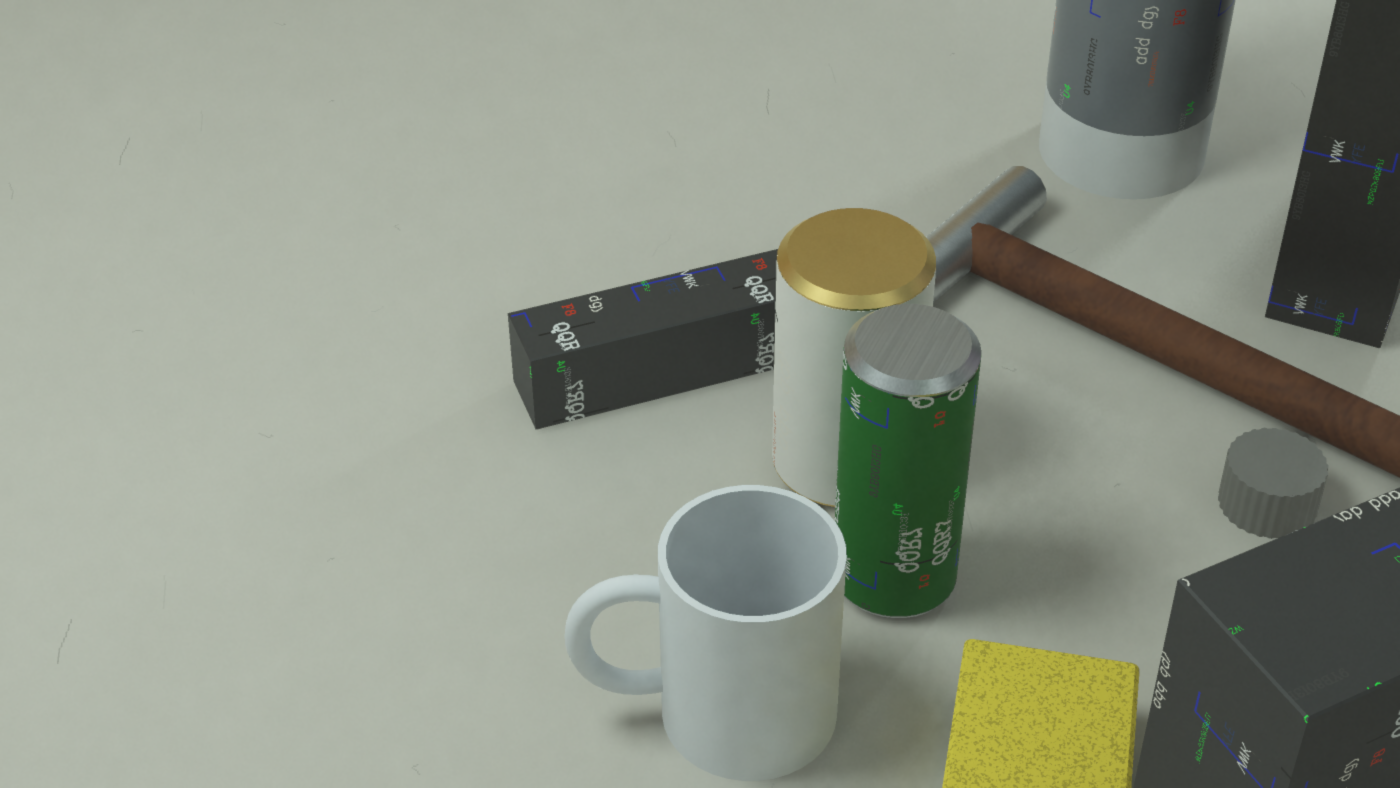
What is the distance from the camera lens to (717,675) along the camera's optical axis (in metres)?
0.798

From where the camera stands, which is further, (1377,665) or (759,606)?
(759,606)

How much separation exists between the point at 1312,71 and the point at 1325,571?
630mm

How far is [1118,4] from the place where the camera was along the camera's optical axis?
1.039 metres

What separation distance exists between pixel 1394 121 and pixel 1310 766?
0.424m

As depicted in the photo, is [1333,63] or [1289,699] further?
[1333,63]

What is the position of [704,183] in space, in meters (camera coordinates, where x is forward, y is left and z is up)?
(1.124, -0.002, 0.110)

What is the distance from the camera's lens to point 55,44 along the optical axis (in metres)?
1.225

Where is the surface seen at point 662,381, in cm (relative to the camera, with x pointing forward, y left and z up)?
(99.3, 1.7, 0.6)

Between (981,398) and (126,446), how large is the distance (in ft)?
1.294

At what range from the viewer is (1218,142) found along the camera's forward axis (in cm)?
114.8

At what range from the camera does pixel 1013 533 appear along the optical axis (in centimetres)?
93.5

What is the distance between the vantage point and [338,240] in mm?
1090

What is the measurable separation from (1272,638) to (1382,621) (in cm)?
3.4

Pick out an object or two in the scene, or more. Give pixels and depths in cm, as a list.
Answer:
- hammer (1149, 322): 100.3 cm
- cap (1272, 482): 92.1 cm

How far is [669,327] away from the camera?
0.973m

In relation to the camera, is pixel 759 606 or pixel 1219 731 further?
pixel 759 606

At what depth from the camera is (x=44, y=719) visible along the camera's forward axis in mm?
862
